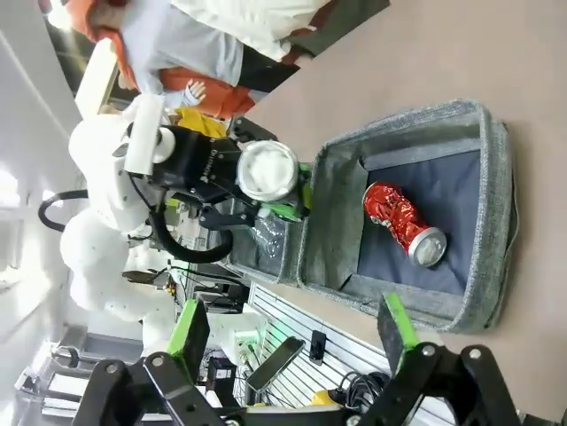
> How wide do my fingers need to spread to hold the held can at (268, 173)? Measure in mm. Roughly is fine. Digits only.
56
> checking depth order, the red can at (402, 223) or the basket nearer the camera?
basket
